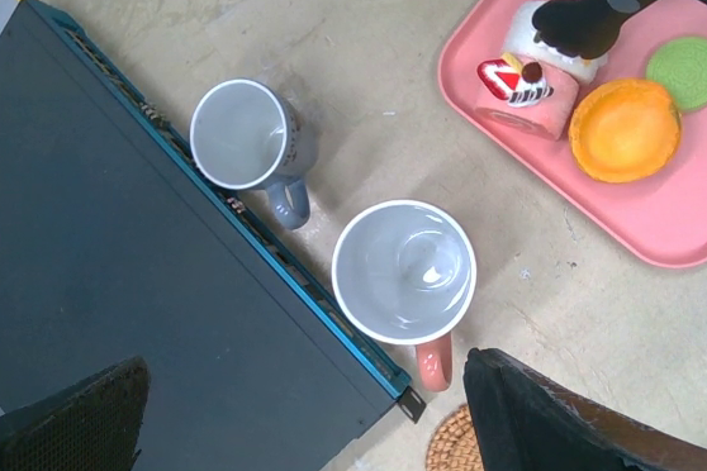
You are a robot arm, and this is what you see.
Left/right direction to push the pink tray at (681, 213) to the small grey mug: left.
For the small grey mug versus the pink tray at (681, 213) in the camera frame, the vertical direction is up.
